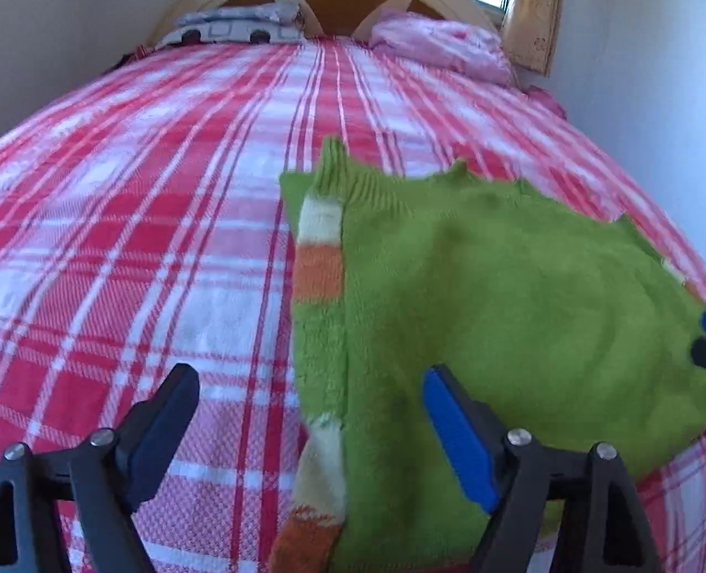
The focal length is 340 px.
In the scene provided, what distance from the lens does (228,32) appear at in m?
0.944

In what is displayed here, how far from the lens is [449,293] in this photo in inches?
6.92

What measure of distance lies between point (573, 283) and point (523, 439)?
0.553ft

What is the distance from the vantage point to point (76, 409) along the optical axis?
0.352 feet

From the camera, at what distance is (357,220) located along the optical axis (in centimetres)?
20.1

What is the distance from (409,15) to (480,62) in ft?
1.707

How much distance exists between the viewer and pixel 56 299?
14.3 cm

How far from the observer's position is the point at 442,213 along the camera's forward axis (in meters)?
0.230

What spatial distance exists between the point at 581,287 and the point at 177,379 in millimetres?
238

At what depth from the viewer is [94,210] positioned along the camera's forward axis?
20.3 cm

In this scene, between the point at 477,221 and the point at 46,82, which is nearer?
the point at 477,221

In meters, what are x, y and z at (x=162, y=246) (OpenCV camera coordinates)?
(-0.119, -0.025, 0.188)

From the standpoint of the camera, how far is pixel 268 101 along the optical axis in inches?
15.95

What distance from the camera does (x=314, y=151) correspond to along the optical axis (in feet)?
0.999

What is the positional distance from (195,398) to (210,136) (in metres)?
0.298

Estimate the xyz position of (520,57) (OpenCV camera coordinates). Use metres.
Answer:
(0.953, -1.200, 1.363)

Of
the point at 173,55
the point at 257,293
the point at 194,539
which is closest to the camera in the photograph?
the point at 194,539

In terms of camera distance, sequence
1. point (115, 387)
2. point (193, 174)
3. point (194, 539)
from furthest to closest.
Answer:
1. point (193, 174)
2. point (115, 387)
3. point (194, 539)

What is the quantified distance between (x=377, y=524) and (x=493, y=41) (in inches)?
64.68

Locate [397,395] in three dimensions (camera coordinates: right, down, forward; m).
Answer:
(0.018, 0.043, 0.130)

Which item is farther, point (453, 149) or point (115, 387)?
point (453, 149)

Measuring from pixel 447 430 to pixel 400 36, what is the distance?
1493 mm
